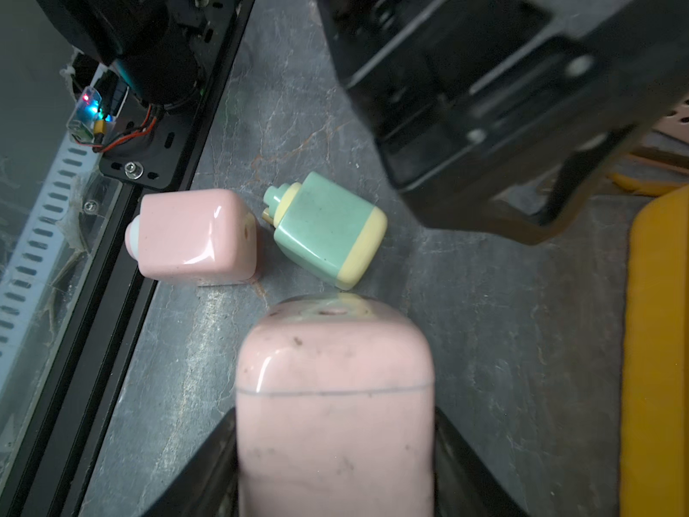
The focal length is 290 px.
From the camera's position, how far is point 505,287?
0.881ft

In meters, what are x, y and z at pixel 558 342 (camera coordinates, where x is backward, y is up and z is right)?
(-0.263, -0.069, 0.189)

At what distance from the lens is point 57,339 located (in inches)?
9.18

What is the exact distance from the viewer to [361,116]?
0.077 meters

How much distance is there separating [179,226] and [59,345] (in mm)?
169

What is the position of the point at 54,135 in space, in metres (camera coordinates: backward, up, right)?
(-0.264, 0.109, -0.276)

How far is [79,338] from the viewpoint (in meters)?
0.240

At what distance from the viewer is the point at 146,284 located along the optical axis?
250mm

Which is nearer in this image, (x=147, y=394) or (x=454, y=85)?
(x=454, y=85)

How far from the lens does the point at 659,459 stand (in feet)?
0.682

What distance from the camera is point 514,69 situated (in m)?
0.068

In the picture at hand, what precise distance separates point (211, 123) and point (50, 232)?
170 millimetres

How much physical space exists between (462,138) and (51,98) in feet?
1.283

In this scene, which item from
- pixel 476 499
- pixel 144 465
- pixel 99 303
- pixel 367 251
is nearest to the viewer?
pixel 476 499

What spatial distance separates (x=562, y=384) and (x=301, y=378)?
0.922 feet

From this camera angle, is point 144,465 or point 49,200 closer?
point 144,465

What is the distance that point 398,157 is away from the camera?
0.078m
